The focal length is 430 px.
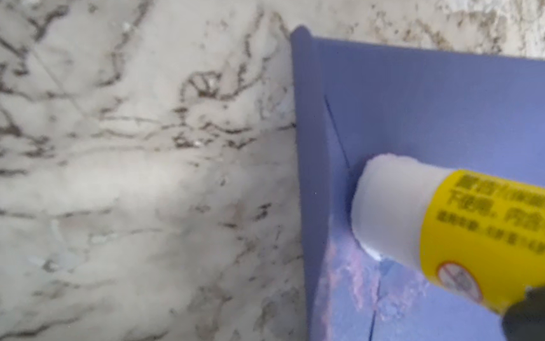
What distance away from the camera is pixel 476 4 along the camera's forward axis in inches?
4.95

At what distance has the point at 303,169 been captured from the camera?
0.103 m

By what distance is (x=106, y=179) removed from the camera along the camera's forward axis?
8.8 centimetres

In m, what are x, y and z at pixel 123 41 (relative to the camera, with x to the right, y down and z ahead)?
(-0.030, -0.024, 0.089)

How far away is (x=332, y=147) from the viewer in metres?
0.103

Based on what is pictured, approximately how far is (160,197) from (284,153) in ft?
0.097

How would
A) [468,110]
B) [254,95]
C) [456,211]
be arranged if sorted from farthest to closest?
1. [468,110]
2. [254,95]
3. [456,211]

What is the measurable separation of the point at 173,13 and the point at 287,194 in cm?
4.5

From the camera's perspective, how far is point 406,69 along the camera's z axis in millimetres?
111

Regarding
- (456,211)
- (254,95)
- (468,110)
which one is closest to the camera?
(456,211)

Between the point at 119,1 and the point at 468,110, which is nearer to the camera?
the point at 119,1

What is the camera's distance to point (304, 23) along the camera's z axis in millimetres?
104

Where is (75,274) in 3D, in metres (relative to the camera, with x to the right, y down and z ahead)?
(-0.037, 0.019, 0.086)

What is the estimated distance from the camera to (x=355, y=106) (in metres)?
0.105

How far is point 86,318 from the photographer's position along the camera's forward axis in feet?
0.284

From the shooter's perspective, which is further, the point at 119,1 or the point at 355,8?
the point at 355,8

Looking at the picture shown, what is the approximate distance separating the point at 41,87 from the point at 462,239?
0.082 metres

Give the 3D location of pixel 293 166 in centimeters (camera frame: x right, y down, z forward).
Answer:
(0.6, -0.1, 10.3)

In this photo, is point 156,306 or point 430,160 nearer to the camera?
point 156,306

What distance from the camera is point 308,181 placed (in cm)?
10.2

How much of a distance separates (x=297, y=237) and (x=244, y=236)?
0.013 meters

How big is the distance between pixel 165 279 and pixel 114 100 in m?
0.036
